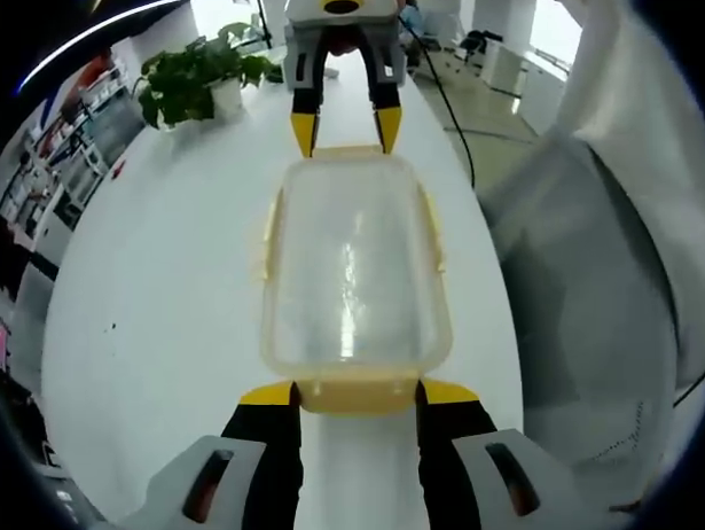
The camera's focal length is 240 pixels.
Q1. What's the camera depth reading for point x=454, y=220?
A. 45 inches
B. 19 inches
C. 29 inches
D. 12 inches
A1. D

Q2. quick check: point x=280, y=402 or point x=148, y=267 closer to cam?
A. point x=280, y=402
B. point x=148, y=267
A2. A

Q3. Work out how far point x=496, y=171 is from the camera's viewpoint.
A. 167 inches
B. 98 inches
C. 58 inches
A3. C

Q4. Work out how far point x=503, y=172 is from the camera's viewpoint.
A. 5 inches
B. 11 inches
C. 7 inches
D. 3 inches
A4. B

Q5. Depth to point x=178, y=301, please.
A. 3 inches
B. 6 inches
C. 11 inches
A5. C

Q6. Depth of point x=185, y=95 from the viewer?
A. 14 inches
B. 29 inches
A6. A

